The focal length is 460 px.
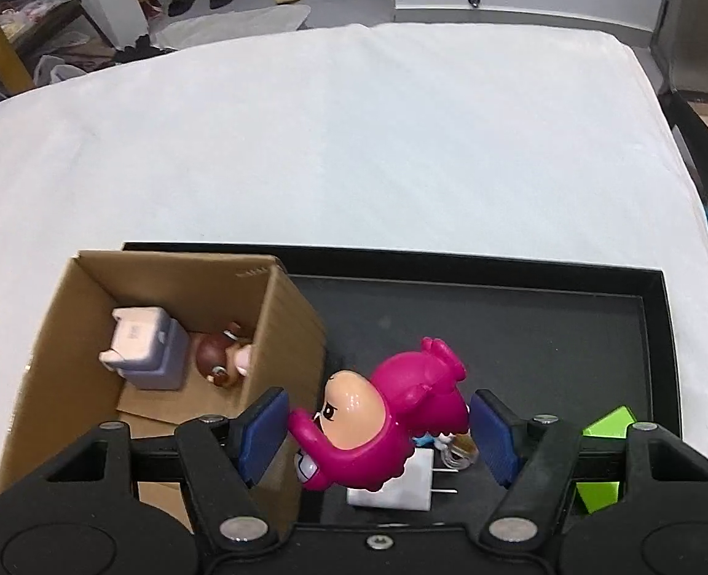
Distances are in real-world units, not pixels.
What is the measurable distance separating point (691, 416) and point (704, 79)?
1.683 feet

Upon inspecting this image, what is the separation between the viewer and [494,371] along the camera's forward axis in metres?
0.272

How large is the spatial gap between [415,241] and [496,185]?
0.087 metres

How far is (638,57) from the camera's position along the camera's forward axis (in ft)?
3.756

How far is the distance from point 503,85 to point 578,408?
334 millimetres

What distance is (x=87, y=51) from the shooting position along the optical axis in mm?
1344

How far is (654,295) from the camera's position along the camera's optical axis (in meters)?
0.258

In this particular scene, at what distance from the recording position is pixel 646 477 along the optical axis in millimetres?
61

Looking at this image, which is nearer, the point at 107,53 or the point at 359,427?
the point at 359,427

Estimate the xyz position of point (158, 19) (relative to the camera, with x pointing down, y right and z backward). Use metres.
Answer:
(-1.227, -0.914, -1.703)

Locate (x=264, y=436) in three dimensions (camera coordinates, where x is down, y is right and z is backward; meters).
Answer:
(0.037, -0.023, -0.109)

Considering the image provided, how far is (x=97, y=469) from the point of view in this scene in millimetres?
78

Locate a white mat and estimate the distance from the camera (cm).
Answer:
(230, 22), 150.0 cm

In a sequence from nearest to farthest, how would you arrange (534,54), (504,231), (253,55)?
(504,231) → (534,54) → (253,55)

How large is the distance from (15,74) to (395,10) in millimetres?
1177

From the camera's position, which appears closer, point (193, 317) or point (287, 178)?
point (193, 317)

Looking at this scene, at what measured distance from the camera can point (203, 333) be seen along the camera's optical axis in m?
0.303

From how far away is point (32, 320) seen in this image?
0.359m
